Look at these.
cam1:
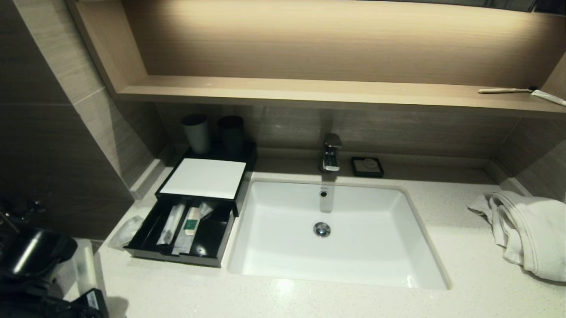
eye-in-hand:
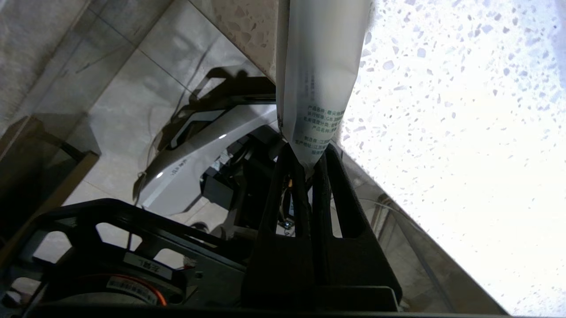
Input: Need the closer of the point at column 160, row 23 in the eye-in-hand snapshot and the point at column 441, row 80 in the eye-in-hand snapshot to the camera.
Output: point at column 441, row 80 in the eye-in-hand snapshot
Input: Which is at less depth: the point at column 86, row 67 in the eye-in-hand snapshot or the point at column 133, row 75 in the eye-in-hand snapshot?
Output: point at column 86, row 67 in the eye-in-hand snapshot
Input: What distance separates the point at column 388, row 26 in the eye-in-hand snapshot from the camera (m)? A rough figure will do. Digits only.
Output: 0.14
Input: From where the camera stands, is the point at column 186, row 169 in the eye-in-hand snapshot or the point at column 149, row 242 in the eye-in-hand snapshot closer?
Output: point at column 149, row 242 in the eye-in-hand snapshot
